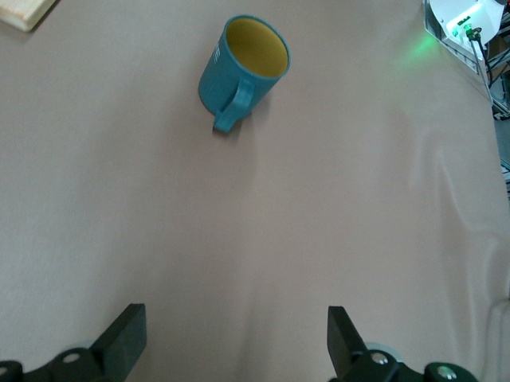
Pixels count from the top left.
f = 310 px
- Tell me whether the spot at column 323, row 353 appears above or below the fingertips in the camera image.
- below
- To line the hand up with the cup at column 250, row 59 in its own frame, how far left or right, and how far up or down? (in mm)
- right: 2 mm and up: 205 mm
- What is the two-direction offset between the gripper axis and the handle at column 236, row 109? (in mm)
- left: 12 mm and up: 137 mm
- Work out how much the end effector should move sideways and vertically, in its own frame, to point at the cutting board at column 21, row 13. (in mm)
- left: 217 mm and up: 224 mm
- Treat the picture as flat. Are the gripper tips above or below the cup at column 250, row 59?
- below
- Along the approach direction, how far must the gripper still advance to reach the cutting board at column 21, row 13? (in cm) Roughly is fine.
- 15 cm
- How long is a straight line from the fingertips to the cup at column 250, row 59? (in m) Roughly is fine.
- 0.30 m
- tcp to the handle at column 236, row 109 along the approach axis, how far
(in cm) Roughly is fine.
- 17 cm
